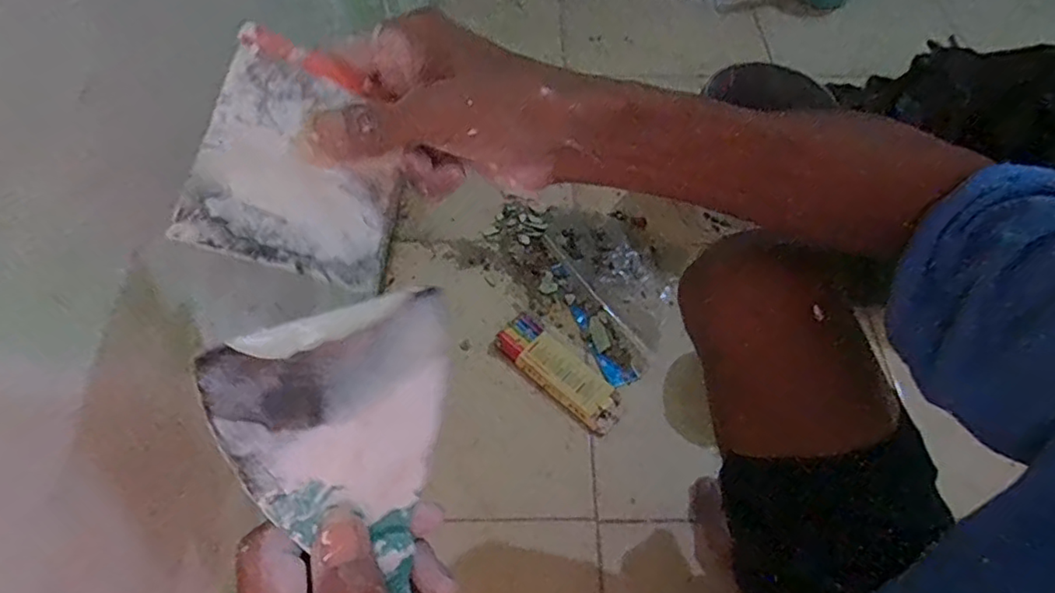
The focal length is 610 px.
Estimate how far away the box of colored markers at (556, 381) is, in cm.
76.6
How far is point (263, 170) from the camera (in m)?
0.26
